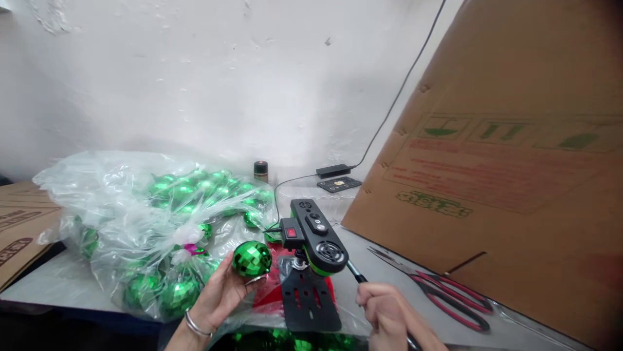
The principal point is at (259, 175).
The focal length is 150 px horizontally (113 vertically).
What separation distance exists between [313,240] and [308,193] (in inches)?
12.36

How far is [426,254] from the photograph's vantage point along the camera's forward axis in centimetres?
37.6

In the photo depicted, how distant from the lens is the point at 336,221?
1.807 ft

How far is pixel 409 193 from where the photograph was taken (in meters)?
0.35

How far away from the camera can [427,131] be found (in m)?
0.28

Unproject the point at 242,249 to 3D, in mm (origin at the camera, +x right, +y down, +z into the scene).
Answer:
(-32, 183, 282)

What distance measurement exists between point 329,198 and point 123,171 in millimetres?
590

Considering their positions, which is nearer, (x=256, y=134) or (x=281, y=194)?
(x=281, y=194)

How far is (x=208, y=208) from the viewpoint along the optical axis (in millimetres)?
416

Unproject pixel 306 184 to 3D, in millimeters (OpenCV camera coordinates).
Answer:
(178, 46, 574)

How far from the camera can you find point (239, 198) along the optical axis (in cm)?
48.7

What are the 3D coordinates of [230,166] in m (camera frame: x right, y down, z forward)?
(-0.148, -0.060, 0.780)

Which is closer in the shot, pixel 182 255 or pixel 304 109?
pixel 182 255

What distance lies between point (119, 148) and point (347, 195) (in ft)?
3.30

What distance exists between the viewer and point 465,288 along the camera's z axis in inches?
13.54

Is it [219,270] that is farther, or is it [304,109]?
[304,109]

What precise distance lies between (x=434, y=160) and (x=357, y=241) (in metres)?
0.35

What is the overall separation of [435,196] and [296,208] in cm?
29.7

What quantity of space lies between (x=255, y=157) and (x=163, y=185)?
42.9 centimetres

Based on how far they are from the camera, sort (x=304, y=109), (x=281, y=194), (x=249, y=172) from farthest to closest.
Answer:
(x=249, y=172)
(x=304, y=109)
(x=281, y=194)

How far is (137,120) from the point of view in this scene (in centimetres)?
63.7

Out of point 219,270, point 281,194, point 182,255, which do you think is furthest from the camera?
point 281,194

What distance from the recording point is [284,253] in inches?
15.83
